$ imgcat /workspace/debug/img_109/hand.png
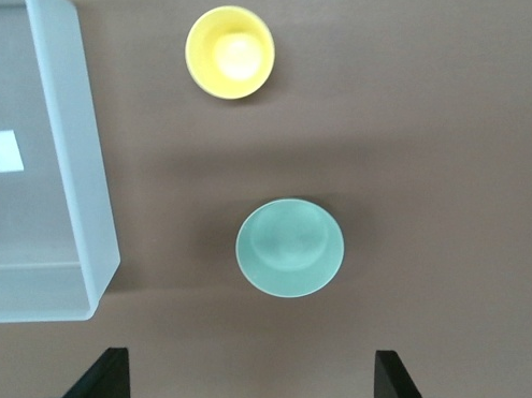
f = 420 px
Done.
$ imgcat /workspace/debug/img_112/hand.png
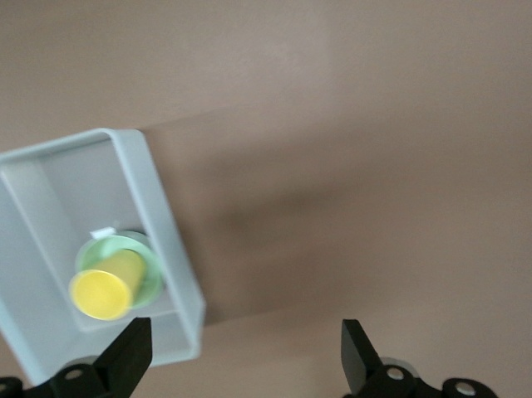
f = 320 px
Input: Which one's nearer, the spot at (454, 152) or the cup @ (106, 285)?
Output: the cup @ (106, 285)
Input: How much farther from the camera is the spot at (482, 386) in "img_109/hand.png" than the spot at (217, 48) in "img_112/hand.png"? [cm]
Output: 15.9 cm
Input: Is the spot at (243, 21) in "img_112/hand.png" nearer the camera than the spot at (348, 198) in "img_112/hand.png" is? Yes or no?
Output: yes
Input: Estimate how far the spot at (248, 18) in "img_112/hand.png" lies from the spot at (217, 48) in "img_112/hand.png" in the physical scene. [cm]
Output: 5.4 cm
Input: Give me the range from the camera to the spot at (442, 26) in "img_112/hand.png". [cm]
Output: 40.4 cm
